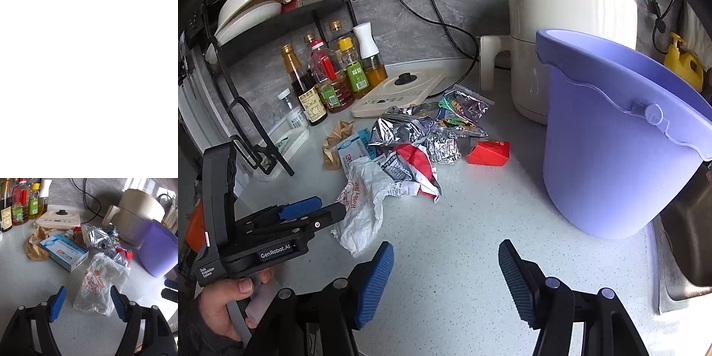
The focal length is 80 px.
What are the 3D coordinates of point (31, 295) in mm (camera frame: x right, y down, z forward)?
(-97, 50, 113)

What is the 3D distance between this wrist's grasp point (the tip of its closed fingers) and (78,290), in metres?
0.026

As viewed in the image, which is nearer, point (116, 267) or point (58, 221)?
point (116, 267)

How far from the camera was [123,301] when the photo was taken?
0.078m

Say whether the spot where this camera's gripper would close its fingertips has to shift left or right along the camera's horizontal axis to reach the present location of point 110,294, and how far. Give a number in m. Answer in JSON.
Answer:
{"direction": "right", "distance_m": 0.034}

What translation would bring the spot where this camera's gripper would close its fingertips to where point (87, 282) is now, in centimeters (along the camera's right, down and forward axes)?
(0.0, -0.8, 0.1)

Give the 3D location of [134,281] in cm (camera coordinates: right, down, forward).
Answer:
(12.4, 3.9, 20.3)

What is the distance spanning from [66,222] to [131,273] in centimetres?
27.0

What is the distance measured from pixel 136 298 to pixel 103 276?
0.364 feet

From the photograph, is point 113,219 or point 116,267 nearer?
point 116,267

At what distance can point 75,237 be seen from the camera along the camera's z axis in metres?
0.220

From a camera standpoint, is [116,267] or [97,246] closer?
[116,267]

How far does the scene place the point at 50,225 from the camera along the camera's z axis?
23.4cm

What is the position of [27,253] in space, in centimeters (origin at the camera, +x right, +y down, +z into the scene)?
(-14.5, -3.1, 15.9)

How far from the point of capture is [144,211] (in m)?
0.218

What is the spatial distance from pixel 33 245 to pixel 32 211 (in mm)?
280

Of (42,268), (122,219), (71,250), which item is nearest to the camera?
(42,268)

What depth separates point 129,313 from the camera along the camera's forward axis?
6.3 centimetres

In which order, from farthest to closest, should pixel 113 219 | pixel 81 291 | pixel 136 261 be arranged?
pixel 113 219 > pixel 136 261 > pixel 81 291

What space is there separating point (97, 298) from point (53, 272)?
0.097m

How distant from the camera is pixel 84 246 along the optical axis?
21.1 centimetres

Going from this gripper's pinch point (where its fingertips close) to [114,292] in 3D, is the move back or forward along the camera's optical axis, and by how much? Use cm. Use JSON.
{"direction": "back", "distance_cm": 3.1}

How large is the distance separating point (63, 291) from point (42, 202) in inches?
16.83

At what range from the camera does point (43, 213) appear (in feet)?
1.042

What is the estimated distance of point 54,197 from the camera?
1.022ft

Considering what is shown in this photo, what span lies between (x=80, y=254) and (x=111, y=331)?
16.4 centimetres

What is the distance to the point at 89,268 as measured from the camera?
0.459ft
